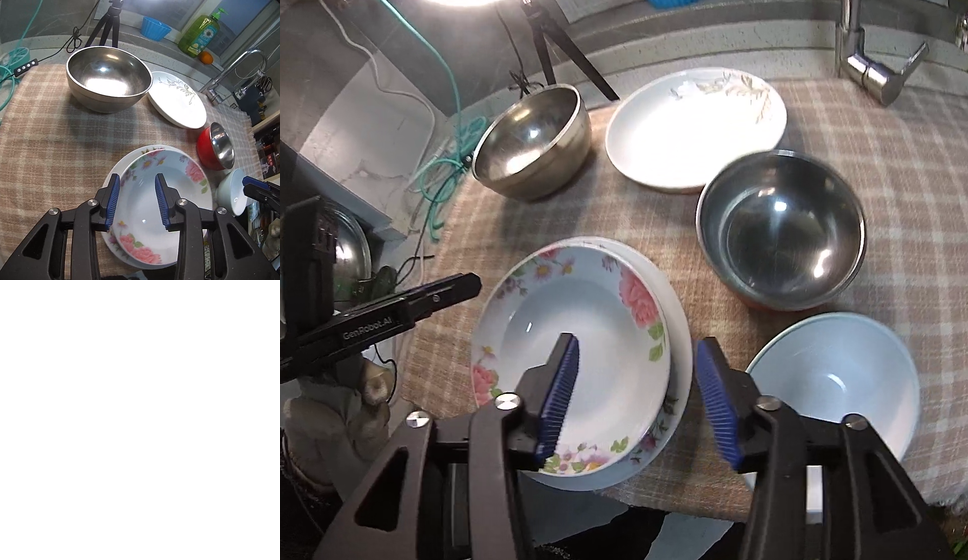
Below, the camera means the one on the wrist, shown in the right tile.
<question>Camera-to-cup-bowl at [839, 383] range, in cm? Answer in a sentence.</question>
<answer>The camera's distance to the cup-bowl at [839, 383] comes out to 15.2 cm.</answer>
<question>Estimate the camera's range to point [603, 119]. Answer in cm. Tell me briefly.</question>
<answer>Point [603, 119] appears at a camera distance of 35.9 cm.</answer>
<question>Which is more close to camera, point [571, 260] or point [759, 314]? Answer in a sentence.</question>
<answer>Out of point [571, 260] and point [759, 314], closest to the camera is point [759, 314].</answer>
<question>Length of the straight line joining the cup-bowl at [839, 383] and point [759, 314], in cm? Answer in a sentence.</question>
<answer>Measured in 3D, the distance from the cup-bowl at [839, 383] to point [759, 314] is 7.8 cm.</answer>
<question>What depth would a depth sensor at the camera report for point [432, 309], in cm? Tell me briefly.</question>
<answer>The range from the camera to point [432, 309] is 18.1 cm.</answer>
<question>Where along the depth axis is point [843, 97], counting from the camera, in cm? Answer in a sentence.</question>
<answer>From where the picture was taken, point [843, 97] is about 23.0 cm away.</answer>
